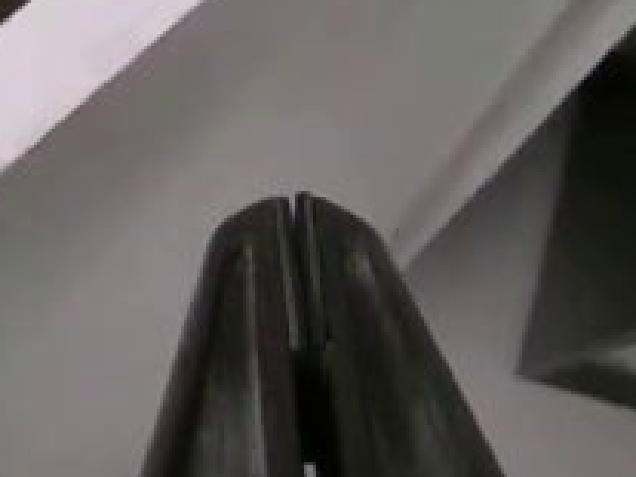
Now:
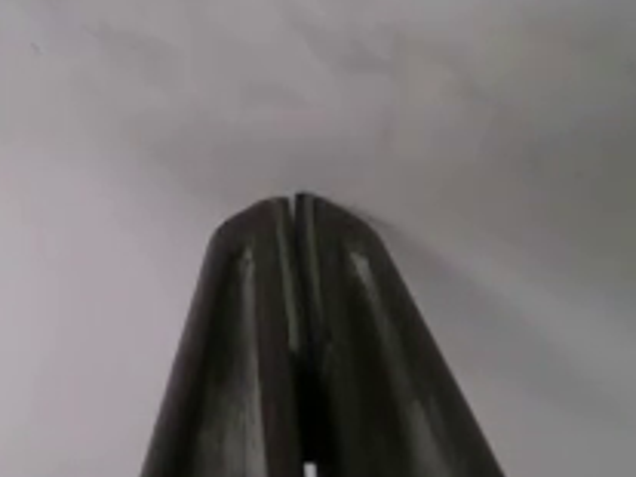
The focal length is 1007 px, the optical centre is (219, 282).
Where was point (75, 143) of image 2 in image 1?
out of view
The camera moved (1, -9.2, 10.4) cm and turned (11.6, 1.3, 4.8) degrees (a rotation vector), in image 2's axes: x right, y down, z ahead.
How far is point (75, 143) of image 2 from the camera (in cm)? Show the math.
Match in image 1: out of view, so can't triangulate
Estimated depth ≈ 15.9 cm
